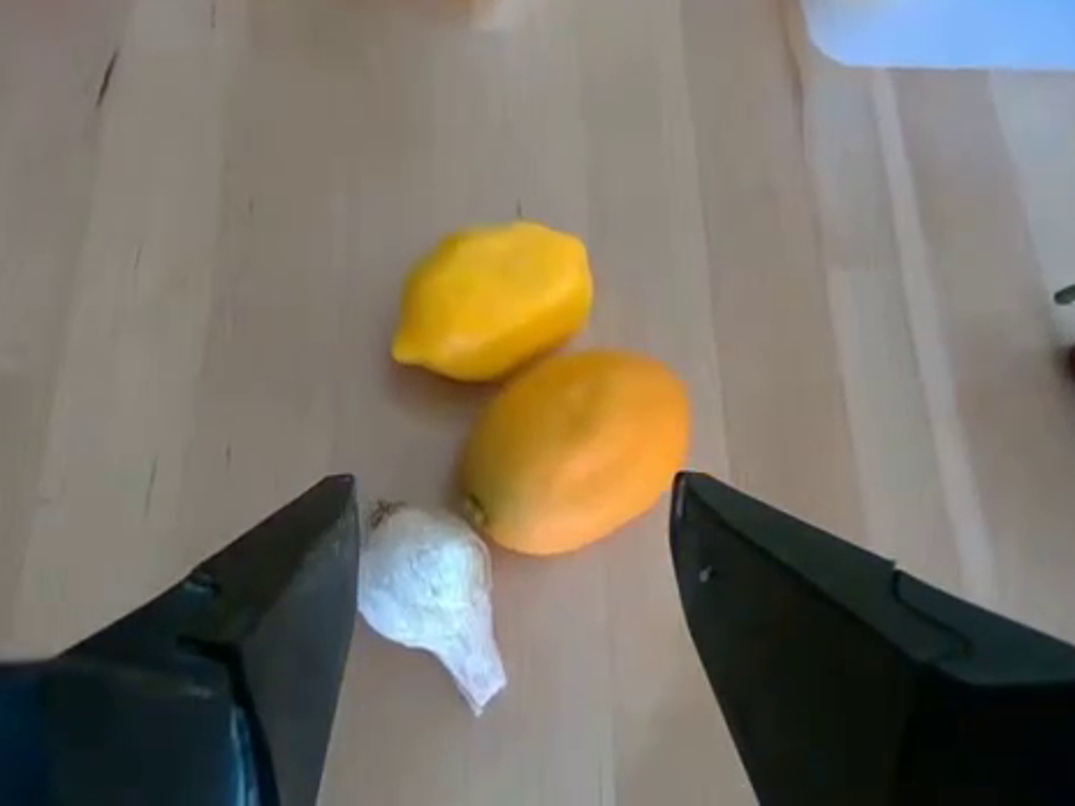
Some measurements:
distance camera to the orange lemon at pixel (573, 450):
0.209 m
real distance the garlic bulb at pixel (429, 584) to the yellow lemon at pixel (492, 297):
0.087 m
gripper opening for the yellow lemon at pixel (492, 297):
0.062 m
